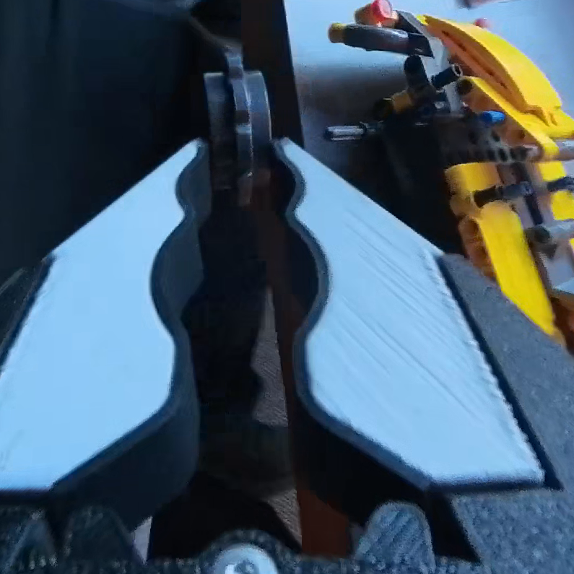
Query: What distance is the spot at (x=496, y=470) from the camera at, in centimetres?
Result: 7.0 centimetres
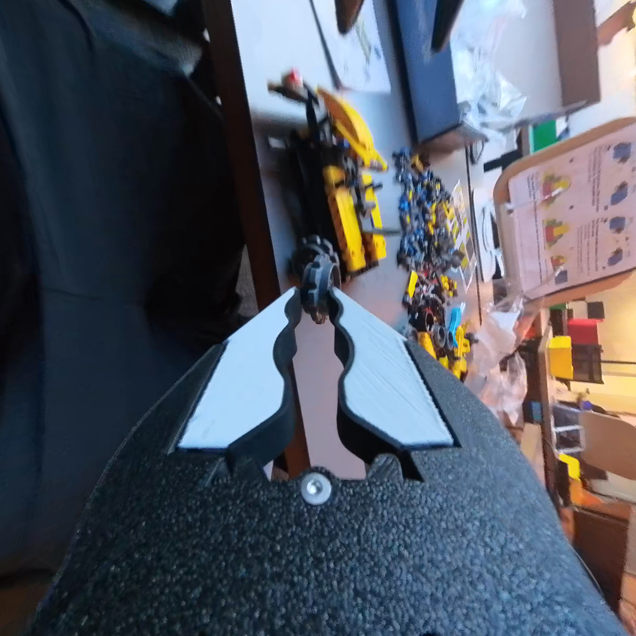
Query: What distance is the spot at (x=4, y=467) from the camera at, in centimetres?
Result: 15.3 centimetres
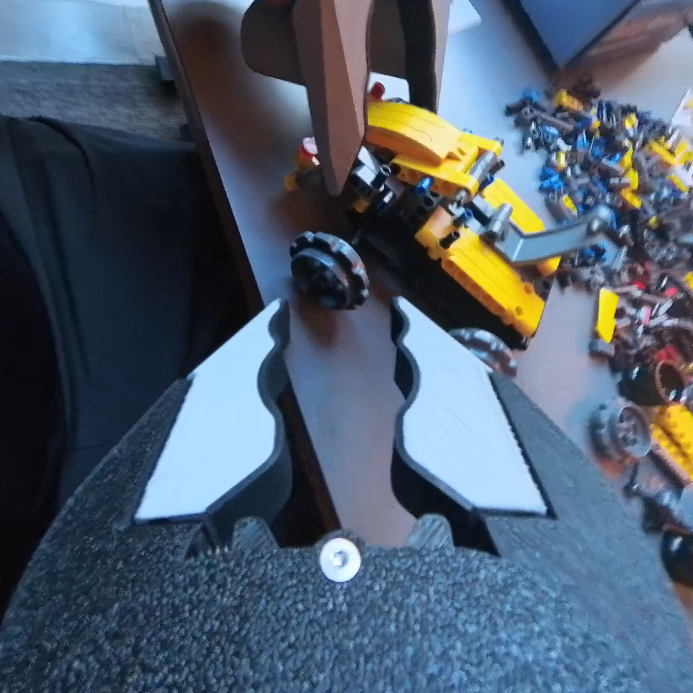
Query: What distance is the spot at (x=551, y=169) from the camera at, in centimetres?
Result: 24.8 centimetres
